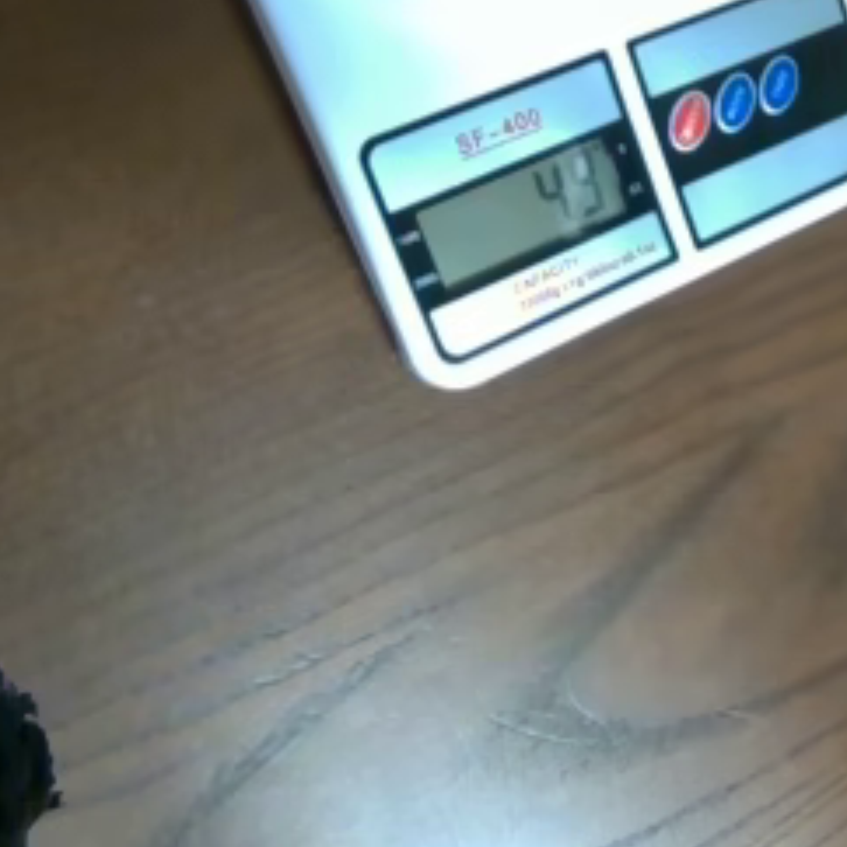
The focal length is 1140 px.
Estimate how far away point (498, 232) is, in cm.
27.1
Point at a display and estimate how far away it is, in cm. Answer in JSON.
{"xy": [526, 211], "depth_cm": 27.4}
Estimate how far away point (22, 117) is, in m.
0.249
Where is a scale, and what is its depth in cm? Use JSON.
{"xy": [565, 36], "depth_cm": 27.4}
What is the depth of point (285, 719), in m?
0.264
